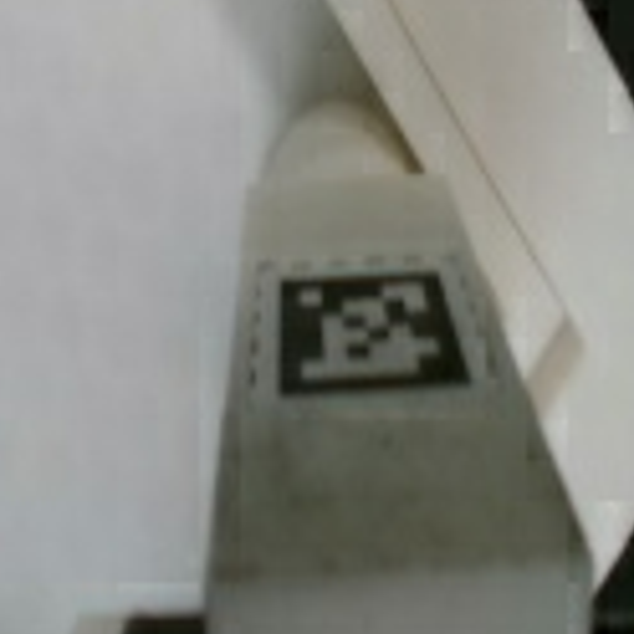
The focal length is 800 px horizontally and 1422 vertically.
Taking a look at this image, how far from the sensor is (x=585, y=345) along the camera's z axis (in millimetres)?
132

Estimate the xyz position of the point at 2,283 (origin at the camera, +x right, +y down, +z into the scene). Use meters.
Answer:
(-0.059, -0.004, 0.152)

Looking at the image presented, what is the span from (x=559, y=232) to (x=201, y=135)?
6.5 centimetres

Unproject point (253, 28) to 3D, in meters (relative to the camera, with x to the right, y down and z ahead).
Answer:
(-0.012, -0.030, 0.146)

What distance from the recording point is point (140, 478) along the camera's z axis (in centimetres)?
16.0

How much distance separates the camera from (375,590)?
6.1 centimetres

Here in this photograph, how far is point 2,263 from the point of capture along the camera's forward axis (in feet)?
0.497

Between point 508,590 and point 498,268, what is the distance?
7.1cm

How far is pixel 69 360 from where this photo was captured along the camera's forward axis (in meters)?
0.155

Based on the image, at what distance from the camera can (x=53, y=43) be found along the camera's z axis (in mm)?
145

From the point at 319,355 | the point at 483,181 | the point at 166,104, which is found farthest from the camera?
the point at 166,104

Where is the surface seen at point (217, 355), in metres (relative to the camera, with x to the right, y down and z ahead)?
(-0.019, 0.004, 0.157)

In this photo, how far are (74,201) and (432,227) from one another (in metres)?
0.078

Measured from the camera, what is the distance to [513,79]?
0.405 ft

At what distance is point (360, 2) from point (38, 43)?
0.201 ft

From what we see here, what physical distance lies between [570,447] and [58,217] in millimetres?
94

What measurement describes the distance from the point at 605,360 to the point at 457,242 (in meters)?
0.047

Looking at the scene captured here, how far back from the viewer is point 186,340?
156 mm

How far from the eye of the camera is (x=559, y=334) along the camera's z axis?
0.431ft

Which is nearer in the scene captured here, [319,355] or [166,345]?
[319,355]

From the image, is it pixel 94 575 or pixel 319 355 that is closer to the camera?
pixel 319 355

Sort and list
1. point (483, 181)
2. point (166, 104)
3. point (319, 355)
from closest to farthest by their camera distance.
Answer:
point (319, 355), point (483, 181), point (166, 104)
